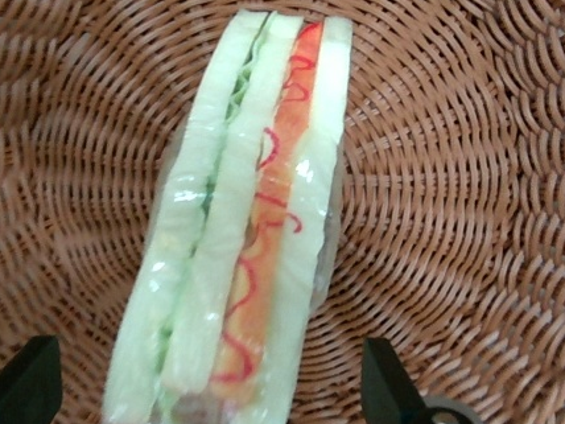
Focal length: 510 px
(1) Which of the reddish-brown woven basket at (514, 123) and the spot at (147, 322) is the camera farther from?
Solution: The reddish-brown woven basket at (514, 123).
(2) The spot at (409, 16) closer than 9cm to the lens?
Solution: Nope.
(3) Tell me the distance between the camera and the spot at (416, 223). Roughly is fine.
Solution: 23cm.
